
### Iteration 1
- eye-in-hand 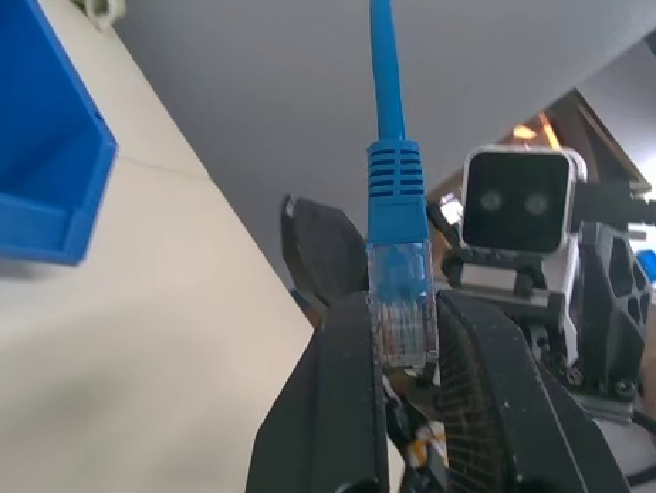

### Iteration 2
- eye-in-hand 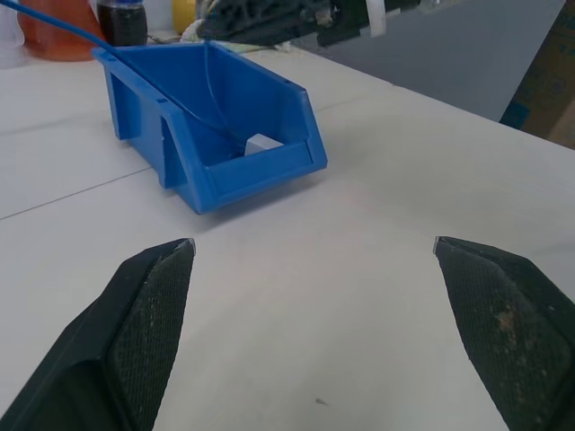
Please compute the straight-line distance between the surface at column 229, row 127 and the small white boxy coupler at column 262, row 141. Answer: 7.4cm
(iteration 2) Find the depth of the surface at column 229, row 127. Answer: 36.7cm
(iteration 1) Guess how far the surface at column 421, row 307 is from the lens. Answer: 9.7cm
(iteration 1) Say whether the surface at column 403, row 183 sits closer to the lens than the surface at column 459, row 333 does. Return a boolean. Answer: false
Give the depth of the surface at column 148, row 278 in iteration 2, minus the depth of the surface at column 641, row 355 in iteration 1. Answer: -14.6cm
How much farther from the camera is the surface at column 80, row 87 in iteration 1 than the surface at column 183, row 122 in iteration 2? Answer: 7.3cm
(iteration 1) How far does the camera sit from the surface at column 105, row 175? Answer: 30.4cm
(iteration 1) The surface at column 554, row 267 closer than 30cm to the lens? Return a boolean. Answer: true
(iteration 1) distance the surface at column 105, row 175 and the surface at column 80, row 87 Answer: 5.1cm
